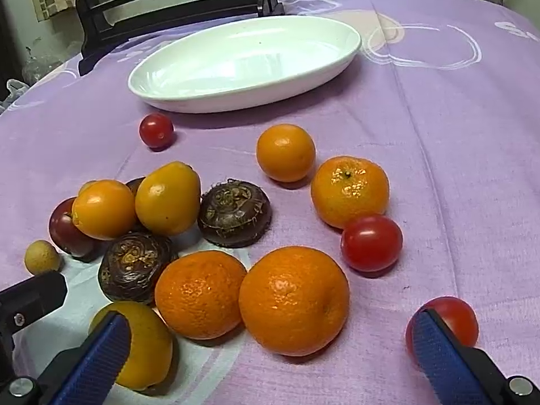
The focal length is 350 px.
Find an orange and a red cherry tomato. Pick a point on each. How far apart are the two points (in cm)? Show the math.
Orange: at (294, 294), depth ≈ 12.6 cm
Red cherry tomato: at (372, 238), depth ≈ 15.8 cm
Difference across the image ≈ 4.3 cm
Depth difference = 15.8 - 12.6 = 3.2 cm
Total distance = √(difference across the image² + depth difference²) = √(4.3² + 3.2²) = 5.4 cm
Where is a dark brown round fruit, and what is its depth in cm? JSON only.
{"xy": [234, 215], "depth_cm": 18.9}
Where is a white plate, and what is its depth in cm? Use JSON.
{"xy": [243, 64], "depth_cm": 38.4}
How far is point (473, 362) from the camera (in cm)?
7.5
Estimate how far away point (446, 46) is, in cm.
34.0
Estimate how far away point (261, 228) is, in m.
0.194
